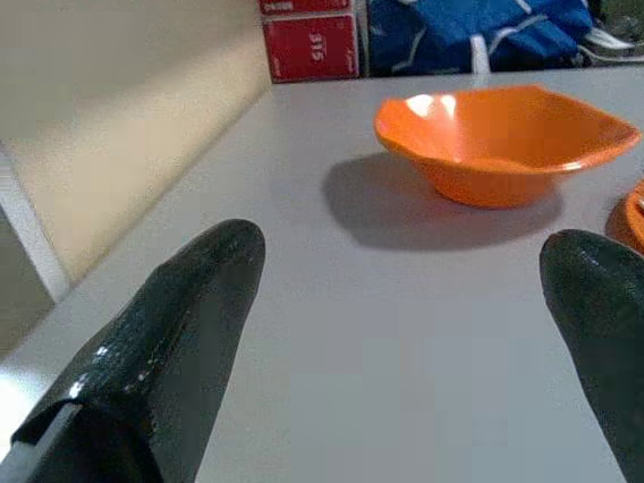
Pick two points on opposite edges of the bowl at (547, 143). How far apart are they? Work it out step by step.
Actual size: about 16.1 cm
Opposite edges: (404, 156), (641, 135)
Size in the image = sqrt((641 - 404)^2 + (156 - 135)^2) = 238 px
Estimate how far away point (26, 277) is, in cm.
26.7
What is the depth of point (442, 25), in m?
0.70
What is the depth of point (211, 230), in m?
0.09
